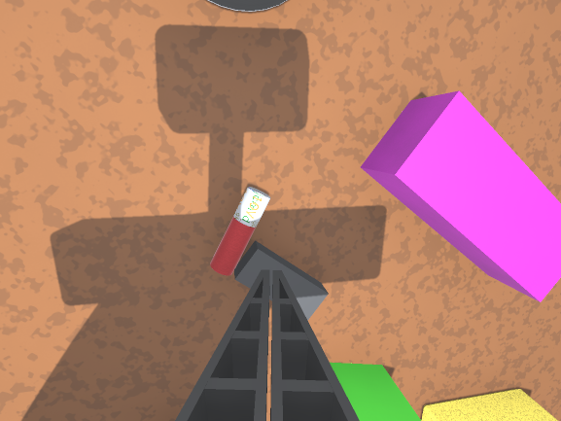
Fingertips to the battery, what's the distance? 4.6 cm
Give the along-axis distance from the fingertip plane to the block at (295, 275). 4.5 cm
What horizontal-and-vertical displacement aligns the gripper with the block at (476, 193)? Right 11.1 cm; up 1.9 cm
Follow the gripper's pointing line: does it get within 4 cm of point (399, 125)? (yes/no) No
